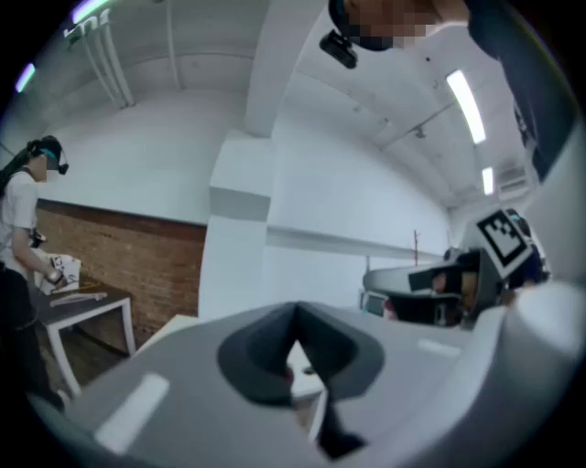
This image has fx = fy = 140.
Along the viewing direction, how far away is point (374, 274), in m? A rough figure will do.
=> Approximately 0.14 m.
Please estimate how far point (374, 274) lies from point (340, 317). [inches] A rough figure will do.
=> They're about 3 in apart.
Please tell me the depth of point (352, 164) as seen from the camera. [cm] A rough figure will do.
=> 149 cm or so.
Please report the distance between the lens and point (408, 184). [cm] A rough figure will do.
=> The camera is 202 cm from point (408, 184).
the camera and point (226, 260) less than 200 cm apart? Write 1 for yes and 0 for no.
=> 1
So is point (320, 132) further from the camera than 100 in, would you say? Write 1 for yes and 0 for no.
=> 0
